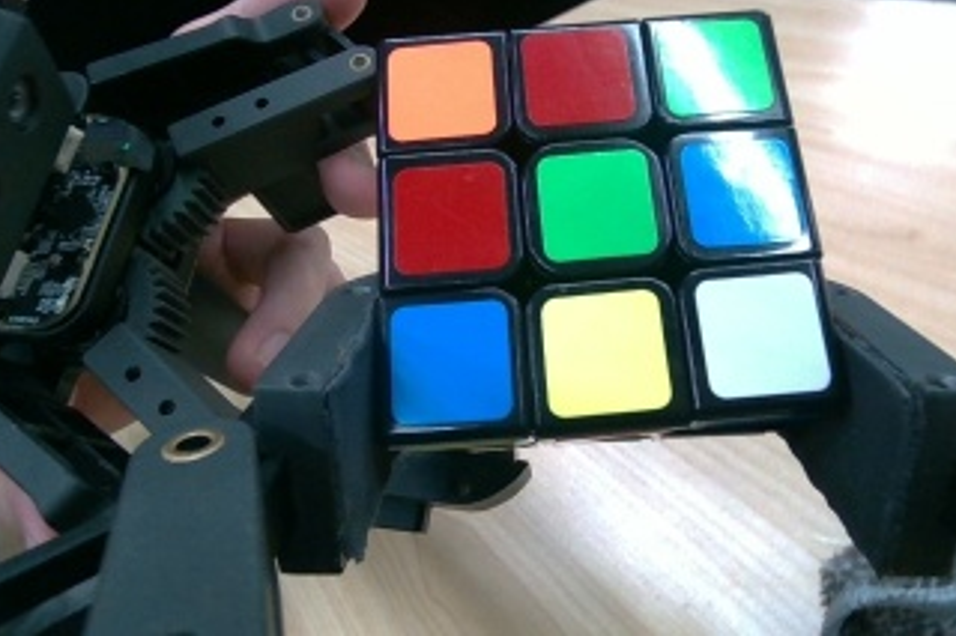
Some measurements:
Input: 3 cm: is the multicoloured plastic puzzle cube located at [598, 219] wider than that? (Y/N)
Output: Y.
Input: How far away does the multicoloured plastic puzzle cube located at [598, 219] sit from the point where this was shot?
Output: Roughly 0.084 m.
